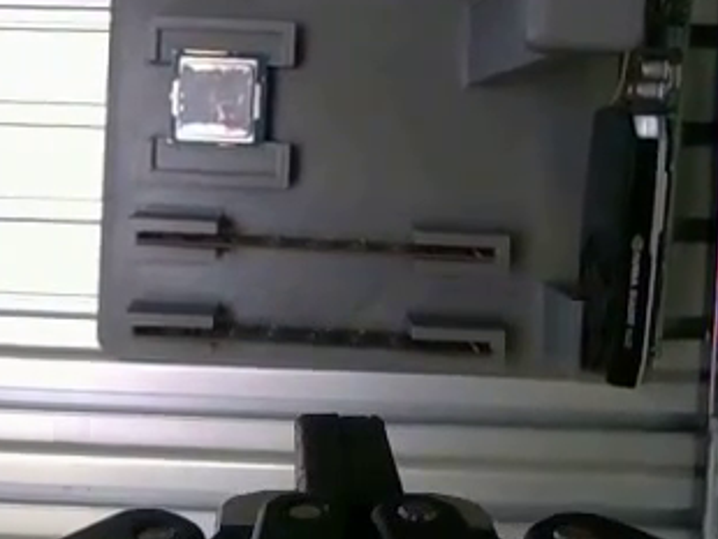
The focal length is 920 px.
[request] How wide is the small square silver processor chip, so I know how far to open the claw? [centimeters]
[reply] 3.5cm
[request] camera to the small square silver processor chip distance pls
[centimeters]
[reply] 35.3cm
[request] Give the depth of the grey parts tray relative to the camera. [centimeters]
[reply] 36.4cm
